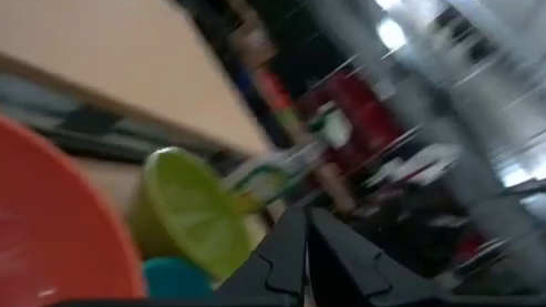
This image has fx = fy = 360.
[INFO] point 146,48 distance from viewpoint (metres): 0.77
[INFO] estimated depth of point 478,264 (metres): 3.51
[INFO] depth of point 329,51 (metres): 3.77
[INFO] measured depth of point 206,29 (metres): 3.04
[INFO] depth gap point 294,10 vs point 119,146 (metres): 3.31
